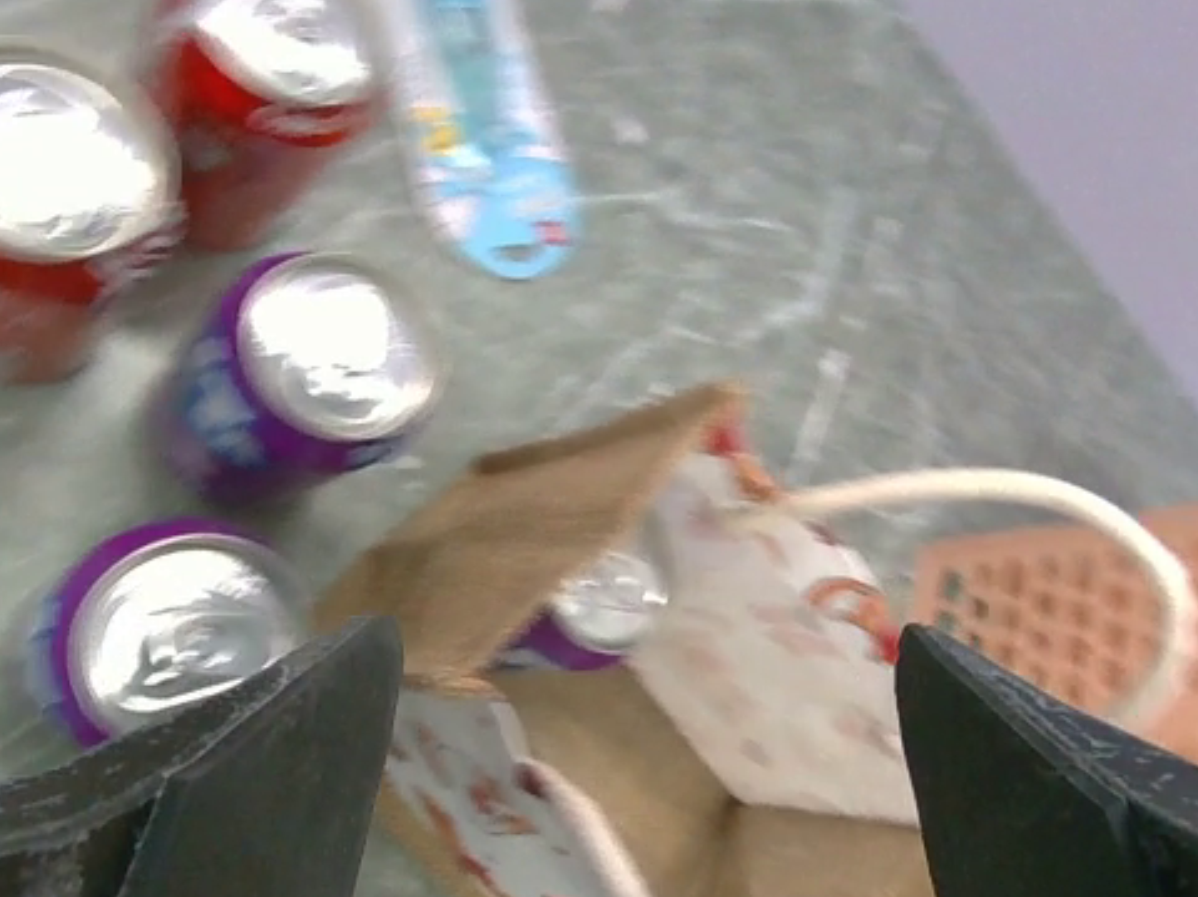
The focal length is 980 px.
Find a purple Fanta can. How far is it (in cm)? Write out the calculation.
Position in the image: (307, 379)
Edge pixels: (205, 324), (395, 457)
Size in the image = √((395 − 205)² + (457 − 324)²) = 232 px
True size ≈ 6.3 cm
Depth = focal length × true size / size in the image = 980 × 6.3 / 232 = 26.6 cm
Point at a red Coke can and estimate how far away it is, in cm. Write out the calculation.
Position in the image: (265, 80)
Edge pixels: (163, 109), (374, 51)
Size in the image = √((374 − 163)² + (109 − 51)²) = 219 px
True size ≈ 6.3 cm
Depth = focal length × true size / size in the image = 980 × 6.3 / 219 = 28.2 cm
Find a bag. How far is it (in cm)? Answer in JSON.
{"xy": [735, 758], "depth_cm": 44.7}
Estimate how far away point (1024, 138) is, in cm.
72.0
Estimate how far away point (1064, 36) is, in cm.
65.4
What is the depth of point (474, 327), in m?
0.431
